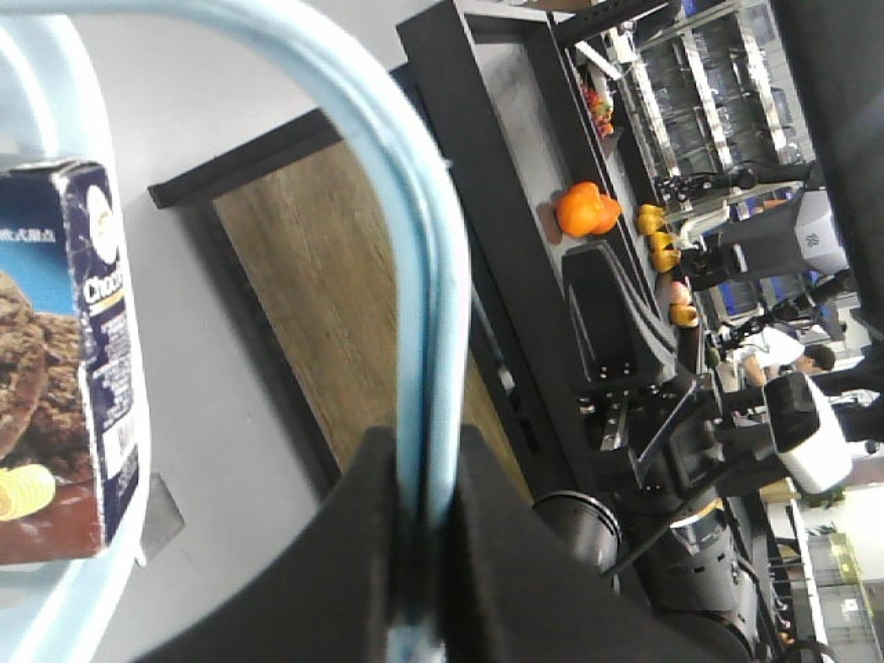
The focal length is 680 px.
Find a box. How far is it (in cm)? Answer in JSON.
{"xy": [69, 455], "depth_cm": 20.9}
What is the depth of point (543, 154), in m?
1.55
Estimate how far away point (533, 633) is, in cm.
6.1
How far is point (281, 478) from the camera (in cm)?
149.1
